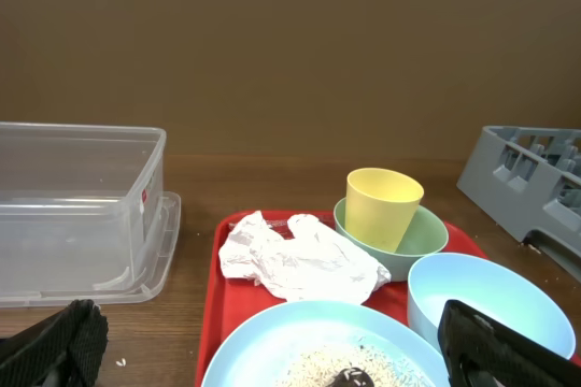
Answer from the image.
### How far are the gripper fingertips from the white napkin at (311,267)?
approx. 250 mm

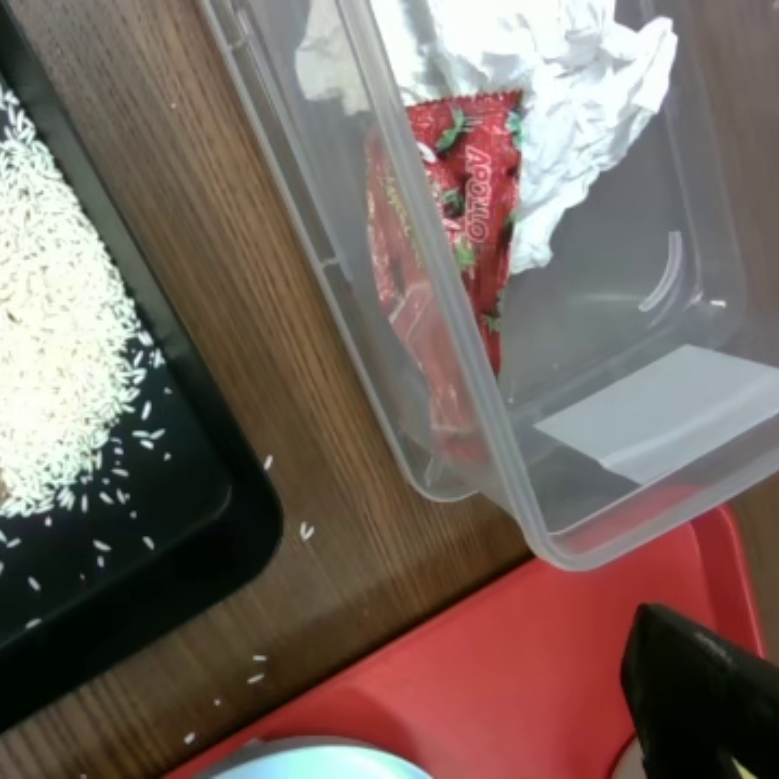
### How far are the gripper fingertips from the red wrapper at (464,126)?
approx. 212 mm

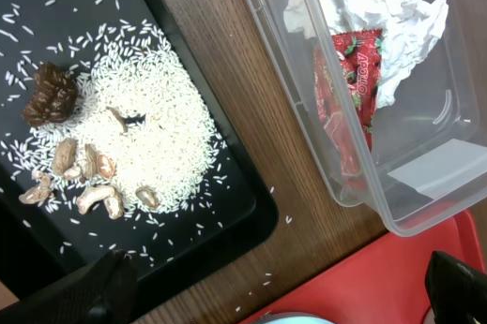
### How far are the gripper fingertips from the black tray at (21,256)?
approx. 238 mm

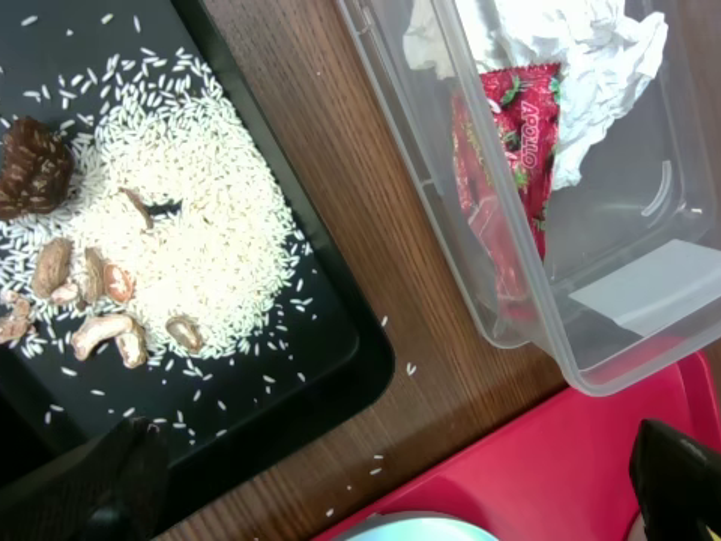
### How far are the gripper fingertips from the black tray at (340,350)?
approx. 191 mm

